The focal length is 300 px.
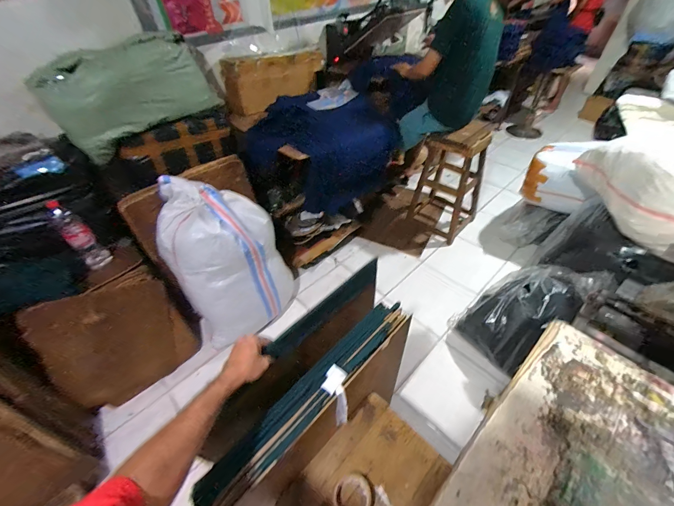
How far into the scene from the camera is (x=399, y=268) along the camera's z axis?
202.2cm

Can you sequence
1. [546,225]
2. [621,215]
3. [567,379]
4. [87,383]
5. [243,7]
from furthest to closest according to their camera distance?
[546,225], [243,7], [87,383], [621,215], [567,379]

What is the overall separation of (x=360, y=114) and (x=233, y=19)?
33.46 inches

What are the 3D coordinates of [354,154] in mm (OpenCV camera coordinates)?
(117, -651, 1961)

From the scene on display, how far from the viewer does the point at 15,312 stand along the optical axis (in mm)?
1053

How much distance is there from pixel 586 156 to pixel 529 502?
1.506m

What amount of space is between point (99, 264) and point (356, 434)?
131.9cm

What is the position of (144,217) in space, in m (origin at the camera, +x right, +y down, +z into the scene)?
(-0.941, -0.174, 1.441)

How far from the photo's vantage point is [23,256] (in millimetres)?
1276

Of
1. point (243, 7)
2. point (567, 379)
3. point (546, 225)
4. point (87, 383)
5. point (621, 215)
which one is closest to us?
point (567, 379)

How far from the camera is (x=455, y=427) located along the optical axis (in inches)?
51.86

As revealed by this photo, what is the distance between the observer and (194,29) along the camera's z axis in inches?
59.58

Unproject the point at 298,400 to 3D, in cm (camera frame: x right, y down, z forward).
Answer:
(-8.6, 33.2, 66.6)

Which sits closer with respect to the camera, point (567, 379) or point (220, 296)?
point (567, 379)

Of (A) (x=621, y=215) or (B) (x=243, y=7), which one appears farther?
(B) (x=243, y=7)

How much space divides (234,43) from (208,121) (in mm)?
454

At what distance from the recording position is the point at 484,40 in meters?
1.553

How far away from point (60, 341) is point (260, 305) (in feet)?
2.644

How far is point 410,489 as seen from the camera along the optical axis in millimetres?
745

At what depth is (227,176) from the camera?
5.232ft

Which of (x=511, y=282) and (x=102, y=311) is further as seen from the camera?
(x=511, y=282)

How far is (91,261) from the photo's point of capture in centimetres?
129.3

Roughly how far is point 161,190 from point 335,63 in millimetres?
1572
